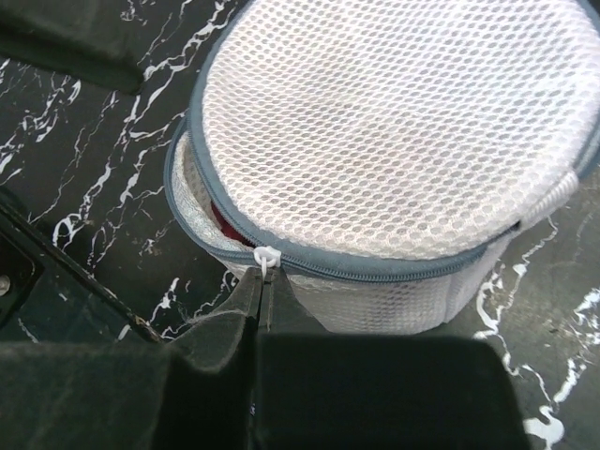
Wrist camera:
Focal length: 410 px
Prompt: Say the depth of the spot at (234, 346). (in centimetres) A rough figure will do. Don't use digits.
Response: Seven centimetres.

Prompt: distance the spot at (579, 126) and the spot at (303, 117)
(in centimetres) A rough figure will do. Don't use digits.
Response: Ten centimetres.

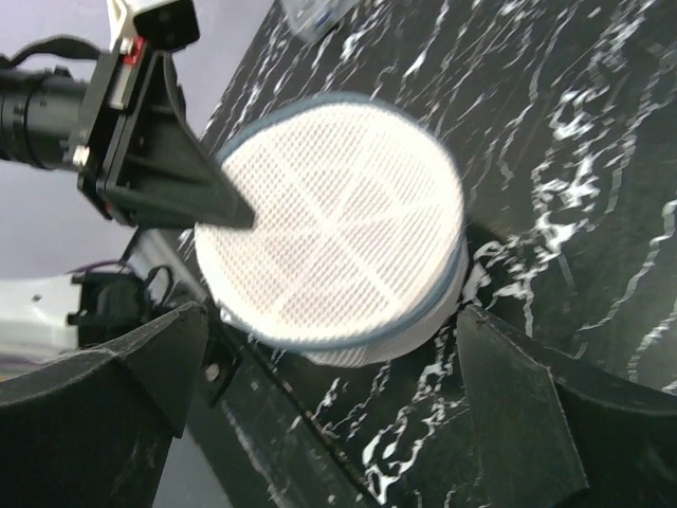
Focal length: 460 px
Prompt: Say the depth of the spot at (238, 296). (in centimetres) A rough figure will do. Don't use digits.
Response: Twenty-six centimetres.

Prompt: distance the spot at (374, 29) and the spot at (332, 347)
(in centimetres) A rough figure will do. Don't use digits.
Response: Forty-three centimetres.

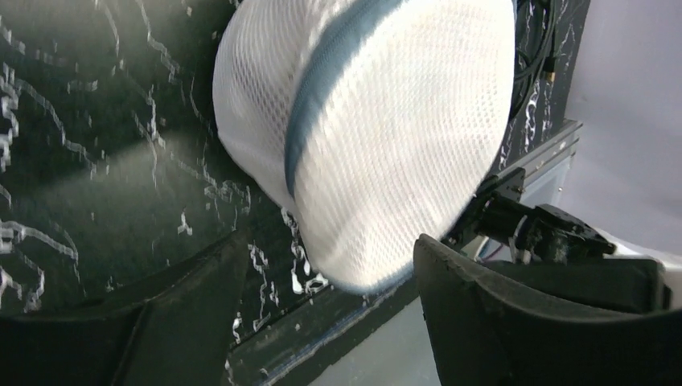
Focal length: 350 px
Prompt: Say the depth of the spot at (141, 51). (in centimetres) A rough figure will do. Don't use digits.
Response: Nineteen centimetres.

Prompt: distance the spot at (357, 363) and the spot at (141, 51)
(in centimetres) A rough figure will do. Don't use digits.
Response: Forty-two centimetres.

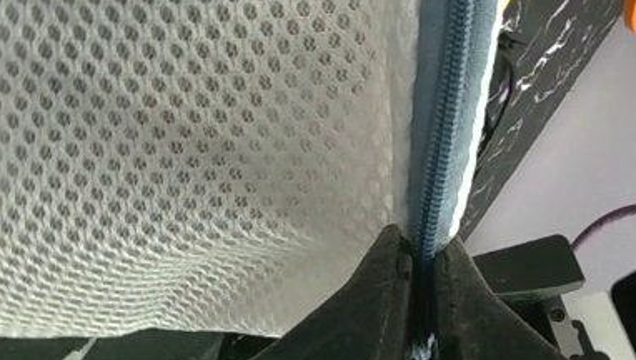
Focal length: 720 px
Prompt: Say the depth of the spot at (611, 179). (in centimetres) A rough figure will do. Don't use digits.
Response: Seventy-eight centimetres.

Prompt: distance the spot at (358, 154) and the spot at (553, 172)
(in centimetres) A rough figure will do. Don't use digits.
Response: Seventy-one centimetres.

